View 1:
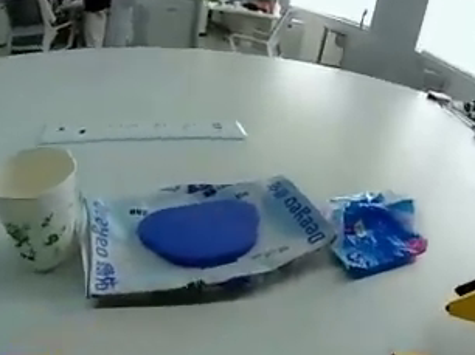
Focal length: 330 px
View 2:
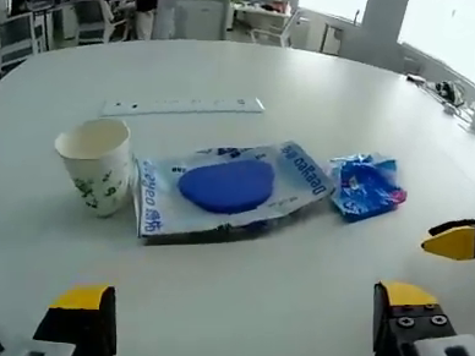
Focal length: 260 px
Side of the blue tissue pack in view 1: right.
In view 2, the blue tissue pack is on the right.
